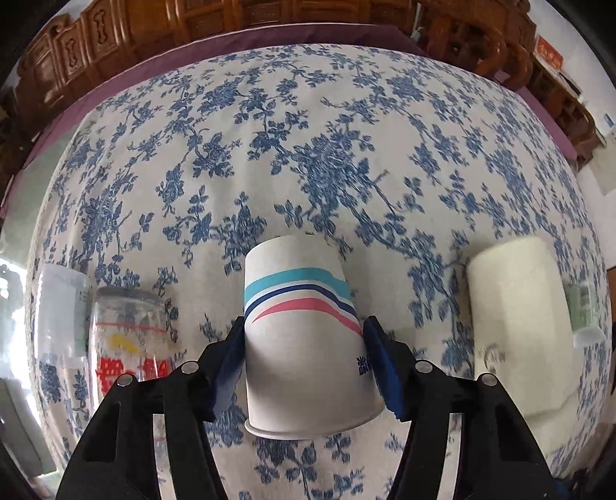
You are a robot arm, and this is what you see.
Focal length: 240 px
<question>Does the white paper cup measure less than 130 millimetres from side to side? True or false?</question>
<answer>true</answer>
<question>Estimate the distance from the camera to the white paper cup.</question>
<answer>95 millimetres</answer>
